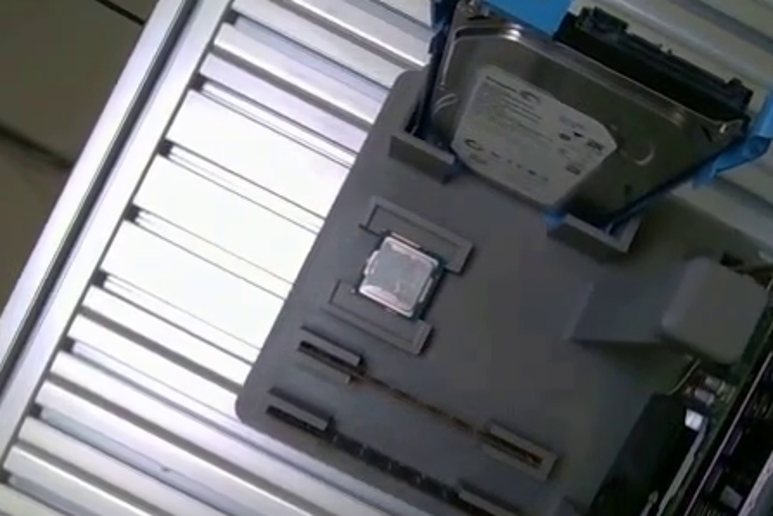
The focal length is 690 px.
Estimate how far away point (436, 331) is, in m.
0.357
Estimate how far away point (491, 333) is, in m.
0.358
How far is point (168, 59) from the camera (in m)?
0.365
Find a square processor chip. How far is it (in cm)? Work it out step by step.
Location: (402, 274)
Opposite edges: (369, 261), (430, 291)
Span in the image = √((430 - 369)² + (291 - 261)²) = 68 px
True span ≈ 3.4 cm
Depth = focal length · true span / span in the image = 690 · 3.4 / 68 = 34.5 cm
